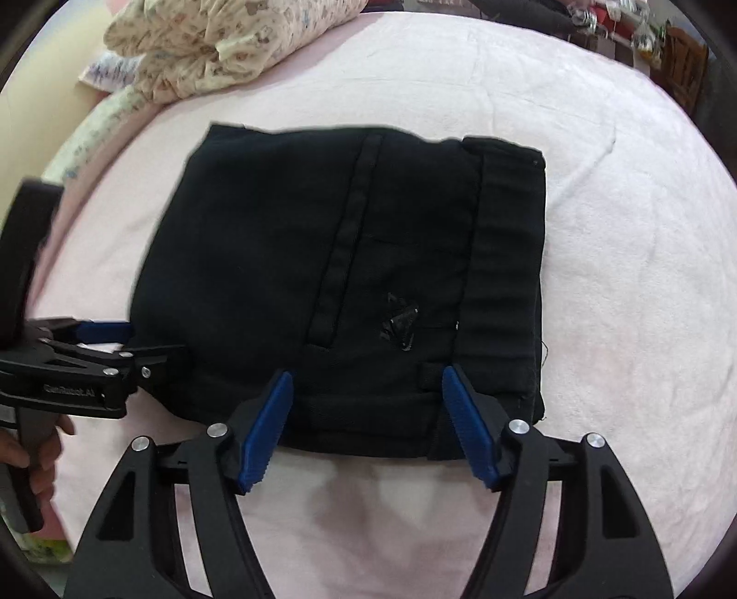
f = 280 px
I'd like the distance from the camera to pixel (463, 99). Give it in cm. 26.7 cm
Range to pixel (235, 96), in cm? 35.1 cm
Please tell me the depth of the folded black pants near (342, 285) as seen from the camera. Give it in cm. 14.1 cm
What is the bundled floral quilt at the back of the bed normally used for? It is normally used to cover a person and keep them warm while they sleep.
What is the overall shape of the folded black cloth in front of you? Roughly rectangular
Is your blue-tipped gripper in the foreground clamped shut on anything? No, its jaws are wide apart over the near edge of the black cloth and are not clamped shut on anything.
